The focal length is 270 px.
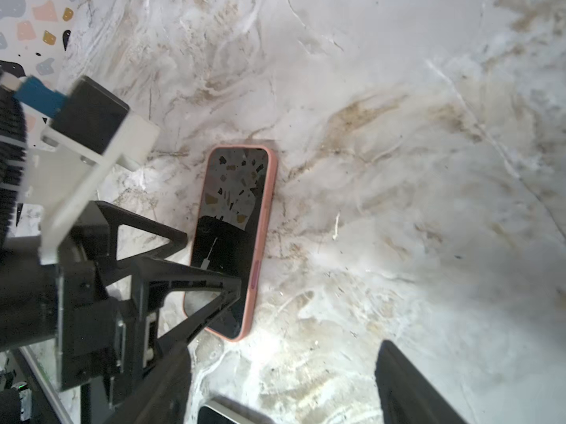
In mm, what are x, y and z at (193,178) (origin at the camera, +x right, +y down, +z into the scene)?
(-92, -32, 274)

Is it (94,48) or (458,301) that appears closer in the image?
(458,301)

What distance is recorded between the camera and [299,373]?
19.1cm

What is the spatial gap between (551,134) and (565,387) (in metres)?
0.115

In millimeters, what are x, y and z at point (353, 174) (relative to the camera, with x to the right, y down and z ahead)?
(50, -25, 188)

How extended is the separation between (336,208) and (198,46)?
0.242 meters

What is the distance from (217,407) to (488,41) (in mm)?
302

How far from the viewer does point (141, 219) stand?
0.771ft

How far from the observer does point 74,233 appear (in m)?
0.165

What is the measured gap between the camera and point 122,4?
41.0 centimetres

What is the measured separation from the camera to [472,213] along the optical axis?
14.9 centimetres

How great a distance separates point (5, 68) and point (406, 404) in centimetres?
76.4

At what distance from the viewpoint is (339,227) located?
0.188m

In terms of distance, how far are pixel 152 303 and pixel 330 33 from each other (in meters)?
0.220

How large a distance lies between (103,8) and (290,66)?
0.430m

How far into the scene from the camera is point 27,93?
13.5cm

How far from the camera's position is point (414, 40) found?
0.580 ft

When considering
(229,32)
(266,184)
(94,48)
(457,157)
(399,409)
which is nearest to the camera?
(399,409)

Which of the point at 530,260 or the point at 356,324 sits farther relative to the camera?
the point at 356,324

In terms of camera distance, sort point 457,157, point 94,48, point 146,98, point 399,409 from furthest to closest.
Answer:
point 94,48
point 146,98
point 457,157
point 399,409

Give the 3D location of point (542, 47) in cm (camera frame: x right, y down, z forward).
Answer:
(14.1, -8.4, 14.2)

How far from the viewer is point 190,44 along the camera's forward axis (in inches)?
12.02
